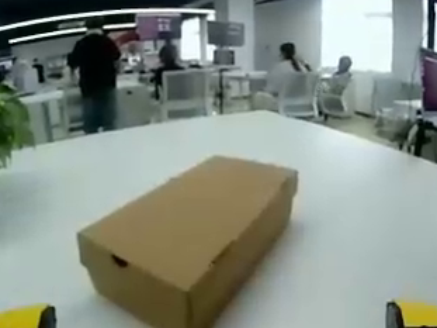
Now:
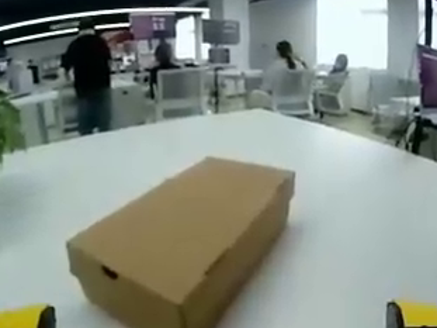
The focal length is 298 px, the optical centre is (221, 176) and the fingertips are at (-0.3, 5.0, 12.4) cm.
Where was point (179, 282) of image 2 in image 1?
[186, 271]
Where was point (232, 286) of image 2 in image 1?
[235, 280]
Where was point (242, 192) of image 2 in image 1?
[245, 189]
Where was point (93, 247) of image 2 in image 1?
[103, 237]
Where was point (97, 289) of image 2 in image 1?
[106, 279]
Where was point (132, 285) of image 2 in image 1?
[141, 273]
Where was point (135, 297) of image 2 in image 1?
[143, 287]
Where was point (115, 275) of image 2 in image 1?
[125, 263]
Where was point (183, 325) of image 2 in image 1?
[189, 313]
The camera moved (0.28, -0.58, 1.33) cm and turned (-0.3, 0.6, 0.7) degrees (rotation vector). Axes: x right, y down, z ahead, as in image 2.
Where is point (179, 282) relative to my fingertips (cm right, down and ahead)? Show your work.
In image 1: (186, 271)
Lens distortion: too large to triangulate
Depth ≈ 23.4 cm
Right of the camera ≈ -3.5 cm
Down from the camera ≈ 8.8 cm
Offset = (right, down, depth) - fingertips = (-3.5, 8.8, 23.4) - (-0.3, 5.0, 12.4) = (-3.2, 3.8, 11.0) cm
Would closing now pinch that exact spot? no
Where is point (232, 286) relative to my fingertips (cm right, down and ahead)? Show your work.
In image 1: (235, 280)
Lens distortion: small
With the camera's turn undone = (235, 280) rotated by (0.3, -0.6, -0.7) degrees = (233, 278)
Parallax in y = 278 - 286 = -8 px, too small to triangulate
Depth ≈ 31.1 cm
Right of the camera ≈ 1.2 cm
Down from the camera ≈ 12.1 cm
Offset = (right, down, depth) - fingertips = (1.2, 12.1, 31.1) - (-0.3, 5.0, 12.4) = (1.5, 7.1, 18.7) cm
Would closing now pinch that exact spot? no
